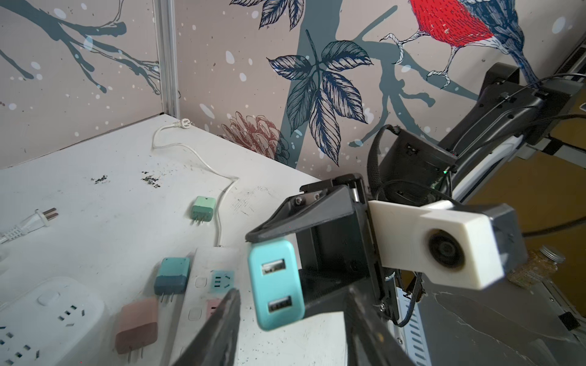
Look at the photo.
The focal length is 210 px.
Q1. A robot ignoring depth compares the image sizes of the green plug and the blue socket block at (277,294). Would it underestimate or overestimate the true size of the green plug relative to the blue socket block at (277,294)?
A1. Underestimate.

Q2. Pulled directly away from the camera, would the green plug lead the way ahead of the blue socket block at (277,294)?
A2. Yes.

